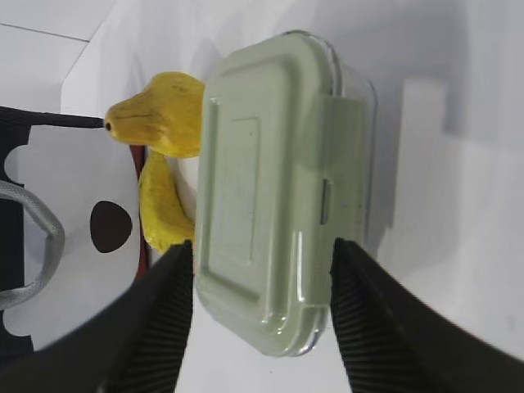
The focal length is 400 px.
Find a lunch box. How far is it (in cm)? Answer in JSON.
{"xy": [278, 188], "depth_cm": 16.9}
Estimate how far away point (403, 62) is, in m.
0.189
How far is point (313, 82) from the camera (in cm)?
16.1
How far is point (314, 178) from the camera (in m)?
0.158
